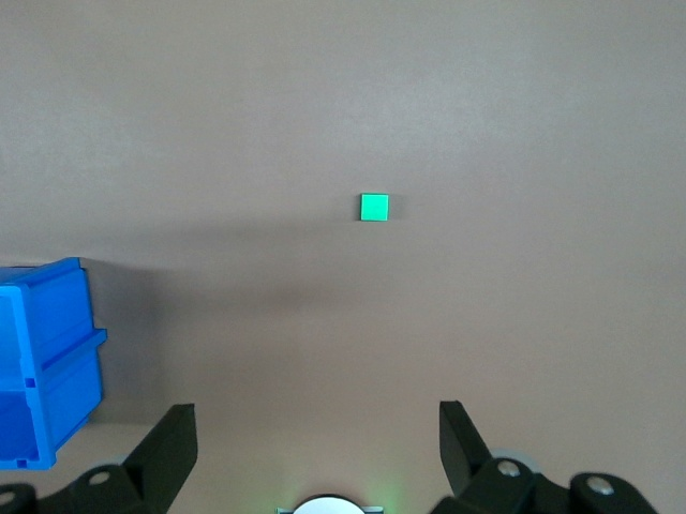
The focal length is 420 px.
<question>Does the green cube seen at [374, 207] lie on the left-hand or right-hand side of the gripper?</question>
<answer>right</answer>
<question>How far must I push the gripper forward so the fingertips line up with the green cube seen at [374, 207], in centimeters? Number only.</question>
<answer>41.4</answer>
